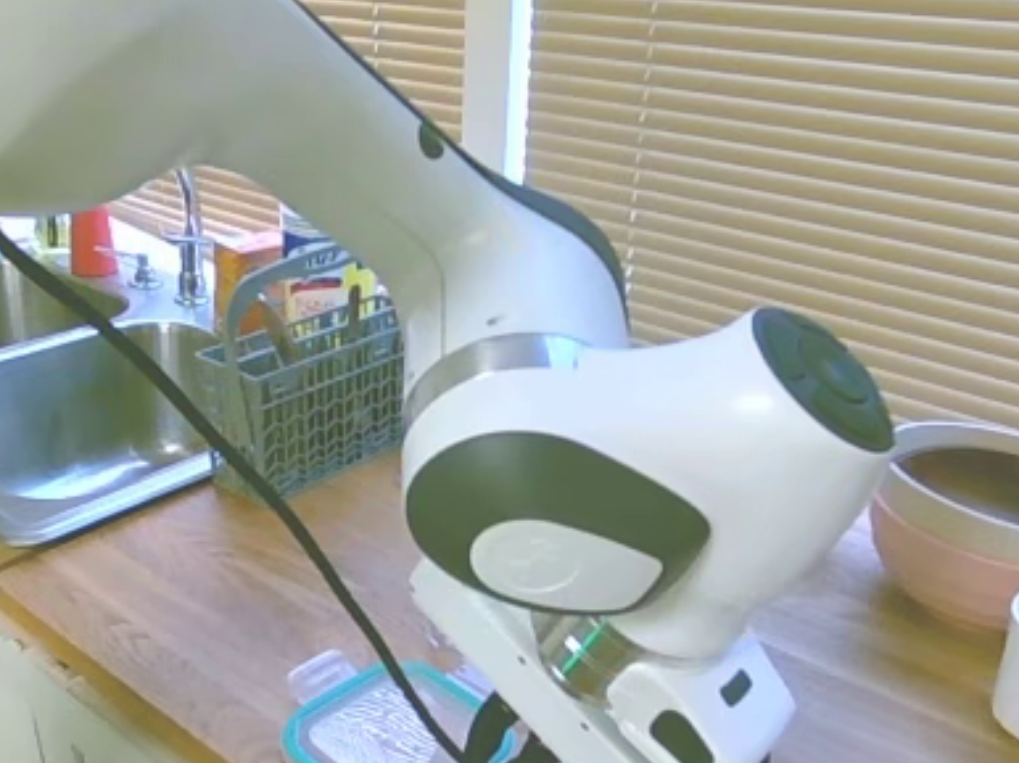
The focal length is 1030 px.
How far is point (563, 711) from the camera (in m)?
0.51
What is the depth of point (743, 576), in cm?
38.8
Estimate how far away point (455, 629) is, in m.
0.54
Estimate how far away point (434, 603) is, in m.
0.55
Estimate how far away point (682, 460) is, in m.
0.35
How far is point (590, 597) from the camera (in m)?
0.38
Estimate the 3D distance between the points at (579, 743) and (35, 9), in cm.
39.7
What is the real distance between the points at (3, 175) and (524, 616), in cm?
32.3
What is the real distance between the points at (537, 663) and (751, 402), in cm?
20.4
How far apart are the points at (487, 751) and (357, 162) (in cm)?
33.4
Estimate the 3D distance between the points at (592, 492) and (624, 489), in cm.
1.2
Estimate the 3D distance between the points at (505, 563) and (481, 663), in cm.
18.2
